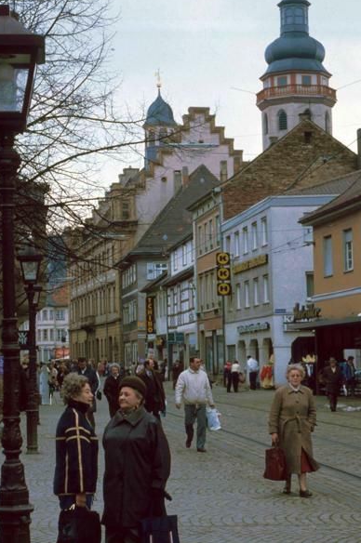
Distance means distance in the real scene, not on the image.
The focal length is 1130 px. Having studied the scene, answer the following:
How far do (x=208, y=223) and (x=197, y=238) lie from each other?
366cm

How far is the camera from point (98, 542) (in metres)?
7.86

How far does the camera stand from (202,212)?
73.8m

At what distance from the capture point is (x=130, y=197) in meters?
20.7

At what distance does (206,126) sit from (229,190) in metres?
47.6

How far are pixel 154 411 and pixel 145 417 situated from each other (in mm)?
13924

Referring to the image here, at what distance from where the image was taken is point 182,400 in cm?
1974

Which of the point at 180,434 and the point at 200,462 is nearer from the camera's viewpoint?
the point at 200,462

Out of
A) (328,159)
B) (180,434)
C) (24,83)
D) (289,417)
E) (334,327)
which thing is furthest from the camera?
(328,159)

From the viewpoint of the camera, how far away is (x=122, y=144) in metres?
18.5

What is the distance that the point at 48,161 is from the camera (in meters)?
19.5

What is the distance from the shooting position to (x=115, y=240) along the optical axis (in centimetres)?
2039

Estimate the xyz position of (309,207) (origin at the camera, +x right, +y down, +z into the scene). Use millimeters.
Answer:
(6501, -3216, 57173)

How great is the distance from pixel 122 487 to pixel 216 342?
61.4 metres

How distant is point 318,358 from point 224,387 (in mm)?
14580

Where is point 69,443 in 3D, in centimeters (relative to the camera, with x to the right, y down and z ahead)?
(-78, 122, 798)

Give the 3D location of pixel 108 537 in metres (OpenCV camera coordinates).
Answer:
(-0.52, 1.91, 8.13)

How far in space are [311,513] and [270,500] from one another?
4.04 feet

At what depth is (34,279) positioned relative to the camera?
2141cm

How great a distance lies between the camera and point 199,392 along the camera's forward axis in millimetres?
19348

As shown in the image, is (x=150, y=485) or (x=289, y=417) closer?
(x=150, y=485)

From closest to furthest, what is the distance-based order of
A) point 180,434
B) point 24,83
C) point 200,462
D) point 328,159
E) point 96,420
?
point 24,83
point 200,462
point 180,434
point 96,420
point 328,159

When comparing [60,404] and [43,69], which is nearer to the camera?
[43,69]
